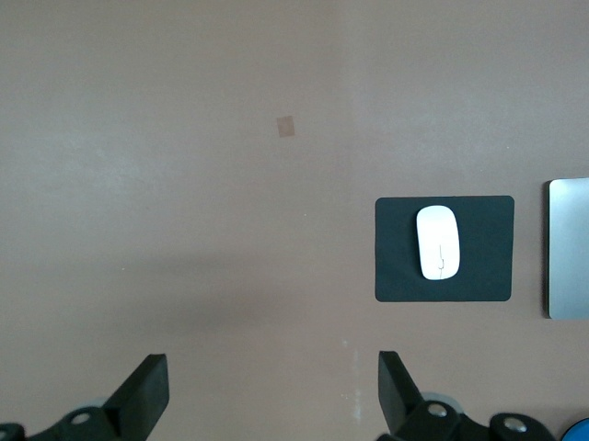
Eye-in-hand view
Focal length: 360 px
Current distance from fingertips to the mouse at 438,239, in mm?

424 mm

